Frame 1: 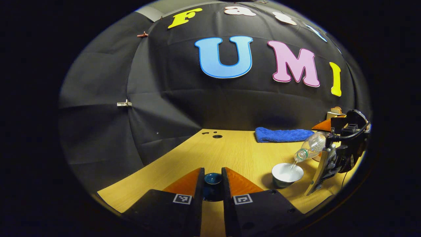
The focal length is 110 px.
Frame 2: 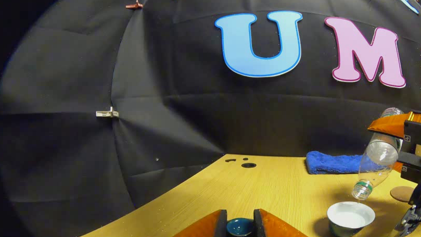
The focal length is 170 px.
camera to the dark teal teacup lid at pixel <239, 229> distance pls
About 10.0 cm.

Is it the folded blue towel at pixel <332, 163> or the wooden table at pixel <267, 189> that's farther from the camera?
The folded blue towel.

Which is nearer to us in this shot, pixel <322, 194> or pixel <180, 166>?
Pixel <322, 194>.

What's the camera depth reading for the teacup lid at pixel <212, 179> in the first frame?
About 11.4 cm.

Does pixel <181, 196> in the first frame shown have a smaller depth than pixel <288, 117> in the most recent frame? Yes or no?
Yes.

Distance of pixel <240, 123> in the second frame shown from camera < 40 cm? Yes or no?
No.

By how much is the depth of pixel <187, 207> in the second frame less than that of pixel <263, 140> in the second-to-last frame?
15.3 cm.

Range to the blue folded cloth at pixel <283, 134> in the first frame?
About 46.1 cm.

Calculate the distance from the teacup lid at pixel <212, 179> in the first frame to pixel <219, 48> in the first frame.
About 62.1 cm.

